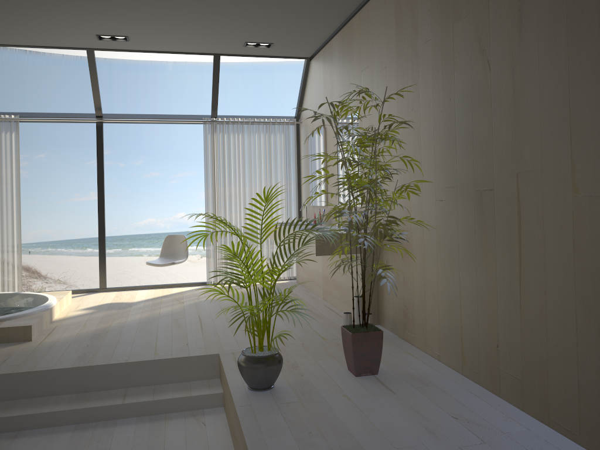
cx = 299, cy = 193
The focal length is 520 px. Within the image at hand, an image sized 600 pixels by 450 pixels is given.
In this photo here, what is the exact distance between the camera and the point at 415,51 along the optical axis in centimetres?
357

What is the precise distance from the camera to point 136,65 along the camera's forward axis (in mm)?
16241

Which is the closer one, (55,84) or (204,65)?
(55,84)

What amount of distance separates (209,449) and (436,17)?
9.43 feet

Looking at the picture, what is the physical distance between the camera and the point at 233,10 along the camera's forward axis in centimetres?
462

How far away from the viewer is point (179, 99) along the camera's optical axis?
1653cm

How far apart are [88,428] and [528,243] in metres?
2.69

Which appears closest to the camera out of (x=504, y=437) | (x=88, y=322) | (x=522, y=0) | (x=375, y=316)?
(x=504, y=437)

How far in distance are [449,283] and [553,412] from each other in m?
0.99

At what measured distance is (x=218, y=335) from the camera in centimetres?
411

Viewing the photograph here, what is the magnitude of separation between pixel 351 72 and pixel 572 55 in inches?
111

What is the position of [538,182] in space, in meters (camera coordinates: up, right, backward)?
(0.05, 1.10, -2.40)

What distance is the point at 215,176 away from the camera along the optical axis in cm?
647

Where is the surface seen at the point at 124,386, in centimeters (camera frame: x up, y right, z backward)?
(-128, -117, -346)

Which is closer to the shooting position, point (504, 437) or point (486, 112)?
point (504, 437)

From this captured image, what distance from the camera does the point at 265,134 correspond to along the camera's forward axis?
6.63 metres

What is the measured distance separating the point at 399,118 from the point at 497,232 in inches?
55.2

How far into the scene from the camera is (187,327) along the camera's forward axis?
4.40m

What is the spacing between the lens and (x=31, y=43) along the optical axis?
542cm

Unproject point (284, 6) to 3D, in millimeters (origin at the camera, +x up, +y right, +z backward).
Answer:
(1642, -136, -4538)

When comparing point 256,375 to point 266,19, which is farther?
point 266,19

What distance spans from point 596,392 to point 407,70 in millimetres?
2362

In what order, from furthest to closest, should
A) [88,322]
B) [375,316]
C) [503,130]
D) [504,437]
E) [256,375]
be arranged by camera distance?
[88,322] > [375,316] > [256,375] > [503,130] > [504,437]
